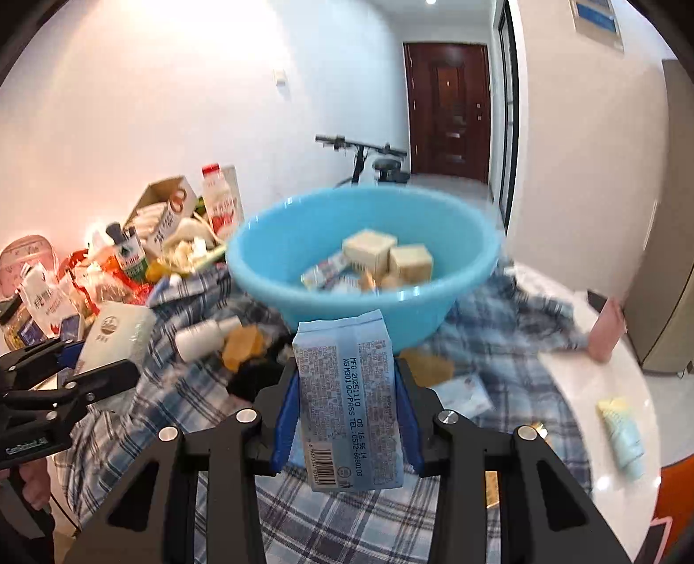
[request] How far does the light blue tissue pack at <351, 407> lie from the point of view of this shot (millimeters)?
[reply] 97
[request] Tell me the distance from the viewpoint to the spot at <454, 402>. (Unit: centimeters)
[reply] 20.2
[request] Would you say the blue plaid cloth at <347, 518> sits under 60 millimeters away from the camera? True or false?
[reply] False.
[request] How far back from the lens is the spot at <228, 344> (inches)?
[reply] 11.7
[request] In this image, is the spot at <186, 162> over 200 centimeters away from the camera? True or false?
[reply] False.
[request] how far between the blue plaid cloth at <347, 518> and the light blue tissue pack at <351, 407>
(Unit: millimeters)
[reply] 143
